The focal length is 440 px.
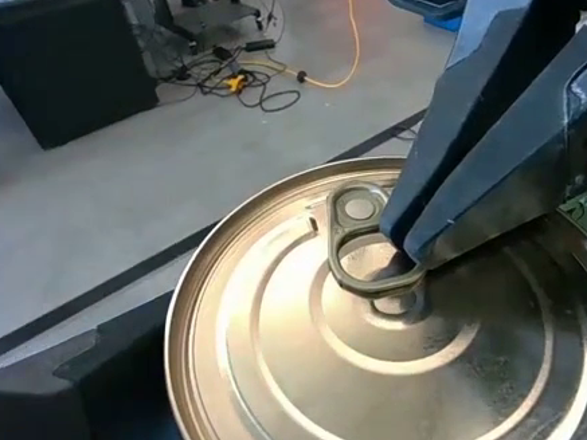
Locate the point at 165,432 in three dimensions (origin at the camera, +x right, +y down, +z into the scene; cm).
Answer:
(-2.4, 4.0, 8.5)

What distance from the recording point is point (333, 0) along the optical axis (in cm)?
336.2

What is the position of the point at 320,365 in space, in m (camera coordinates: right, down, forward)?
(0.006, 0.032, 0.095)

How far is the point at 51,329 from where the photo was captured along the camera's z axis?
1.468 metres

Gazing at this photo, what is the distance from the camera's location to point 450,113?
11.2 cm

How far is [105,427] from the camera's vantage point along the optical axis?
6.8 cm

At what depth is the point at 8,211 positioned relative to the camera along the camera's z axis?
1950mm

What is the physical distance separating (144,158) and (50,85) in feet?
1.726

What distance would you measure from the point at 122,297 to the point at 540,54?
5.139ft

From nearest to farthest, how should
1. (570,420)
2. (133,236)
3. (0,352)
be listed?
(570,420) < (0,352) < (133,236)

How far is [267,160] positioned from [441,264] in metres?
1.875

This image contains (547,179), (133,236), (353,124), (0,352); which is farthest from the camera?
(353,124)

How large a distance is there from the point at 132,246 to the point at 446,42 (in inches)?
85.19

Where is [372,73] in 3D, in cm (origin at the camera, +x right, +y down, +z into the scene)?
(45.3, -83.6, 242.2)

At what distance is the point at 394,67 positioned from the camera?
7.983ft

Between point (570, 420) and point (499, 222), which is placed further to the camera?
point (499, 222)

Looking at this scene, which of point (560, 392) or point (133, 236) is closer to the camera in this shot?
point (560, 392)

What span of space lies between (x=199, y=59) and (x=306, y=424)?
2.994 metres

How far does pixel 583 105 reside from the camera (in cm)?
8.4

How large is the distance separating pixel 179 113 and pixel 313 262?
2.391 m

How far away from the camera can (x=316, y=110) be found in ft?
7.256

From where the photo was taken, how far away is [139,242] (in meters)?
1.691

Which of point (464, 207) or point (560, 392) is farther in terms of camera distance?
point (464, 207)
